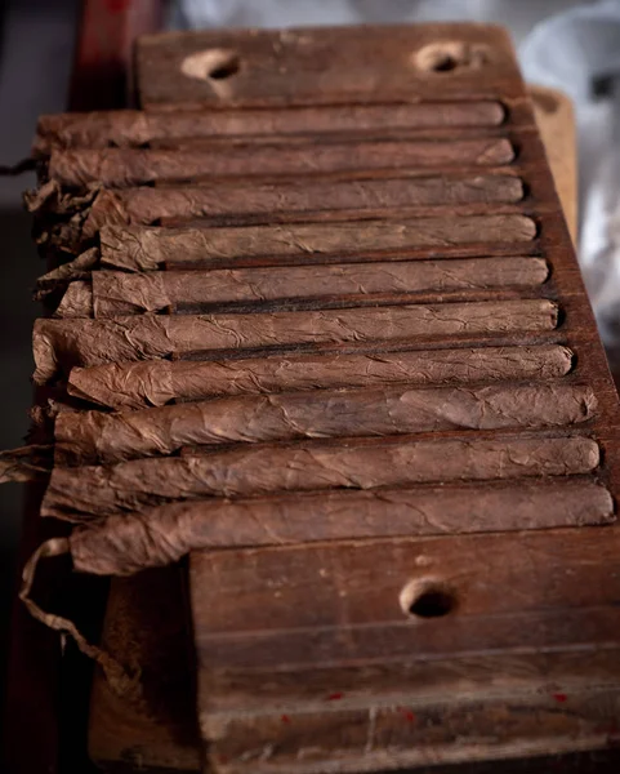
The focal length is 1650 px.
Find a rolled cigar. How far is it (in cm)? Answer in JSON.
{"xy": [303, 526], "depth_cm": 47.8}
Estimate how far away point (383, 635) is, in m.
0.46
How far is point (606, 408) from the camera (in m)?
0.50
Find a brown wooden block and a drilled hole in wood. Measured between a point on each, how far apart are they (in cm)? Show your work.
Brown wooden block: pixel (325, 66), depth ≈ 59.3 cm
Drilled hole in wood: pixel (449, 57), depth ≈ 60.5 cm
Difference in the image plane ≈ 4.6 cm
Depth difference = 60.5 − 59.3 = 1.2 cm
Distance = √(difference in the image plane² + depth difference²) = √(4.6² + 1.2²) = 4.8 cm
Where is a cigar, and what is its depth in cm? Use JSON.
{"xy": [308, 471], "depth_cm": 48.7}
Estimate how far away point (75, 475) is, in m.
0.49
